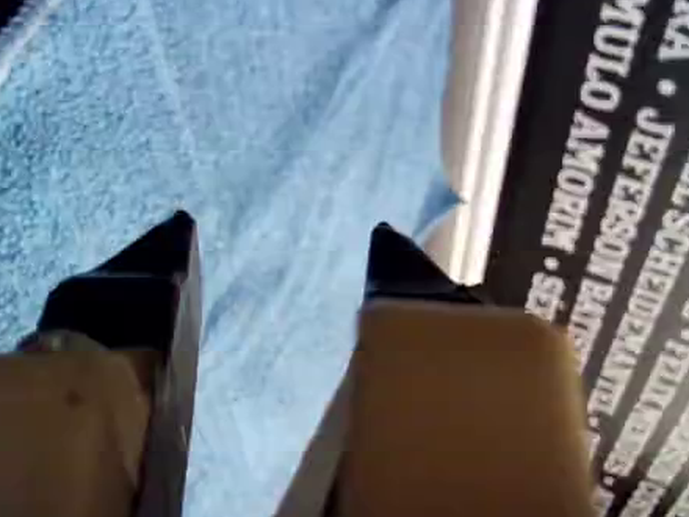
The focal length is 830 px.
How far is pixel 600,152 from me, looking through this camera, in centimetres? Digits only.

65.1

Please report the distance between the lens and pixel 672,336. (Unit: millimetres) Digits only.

755

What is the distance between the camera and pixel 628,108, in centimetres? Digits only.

61.5

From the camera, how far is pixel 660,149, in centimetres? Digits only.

62.8

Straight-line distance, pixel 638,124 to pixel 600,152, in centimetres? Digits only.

3.9

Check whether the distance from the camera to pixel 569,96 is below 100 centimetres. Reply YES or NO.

YES

